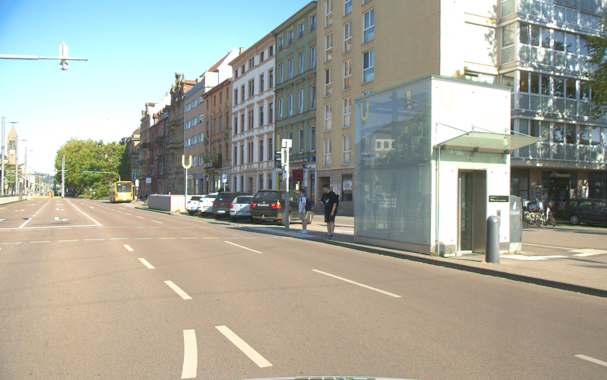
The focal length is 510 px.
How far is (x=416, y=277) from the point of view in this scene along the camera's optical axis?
968 cm

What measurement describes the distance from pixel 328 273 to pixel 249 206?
18288 mm

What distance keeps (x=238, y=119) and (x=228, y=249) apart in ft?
164

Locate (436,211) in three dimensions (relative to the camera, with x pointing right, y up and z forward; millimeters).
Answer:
(3139, -565, 12547)

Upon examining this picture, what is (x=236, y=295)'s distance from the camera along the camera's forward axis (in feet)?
24.6

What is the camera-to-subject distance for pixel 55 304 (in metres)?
6.90

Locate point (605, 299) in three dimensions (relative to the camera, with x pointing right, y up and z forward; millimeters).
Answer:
(4554, -1645, 7828)

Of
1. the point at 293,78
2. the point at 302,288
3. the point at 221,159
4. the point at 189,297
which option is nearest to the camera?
the point at 189,297

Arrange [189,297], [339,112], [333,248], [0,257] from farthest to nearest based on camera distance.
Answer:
[339,112], [333,248], [0,257], [189,297]

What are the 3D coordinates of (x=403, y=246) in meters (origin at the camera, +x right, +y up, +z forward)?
(2.51, -1.49, 13.49)

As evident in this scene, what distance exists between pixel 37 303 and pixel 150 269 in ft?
9.67

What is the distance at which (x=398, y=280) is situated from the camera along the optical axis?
30.3ft

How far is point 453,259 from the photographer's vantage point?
38.0 feet

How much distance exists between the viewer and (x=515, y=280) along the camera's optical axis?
945cm

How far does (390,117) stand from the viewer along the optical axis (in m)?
14.0

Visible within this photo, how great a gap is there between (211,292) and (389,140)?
25.7 feet

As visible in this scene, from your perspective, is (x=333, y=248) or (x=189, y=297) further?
(x=333, y=248)

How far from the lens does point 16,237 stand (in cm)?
1632

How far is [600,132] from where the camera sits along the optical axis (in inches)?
1309

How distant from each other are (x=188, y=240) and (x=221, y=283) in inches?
295

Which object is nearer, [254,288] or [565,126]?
[254,288]

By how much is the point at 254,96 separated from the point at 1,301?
50636 millimetres

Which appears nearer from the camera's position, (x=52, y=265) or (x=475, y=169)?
(x=52, y=265)
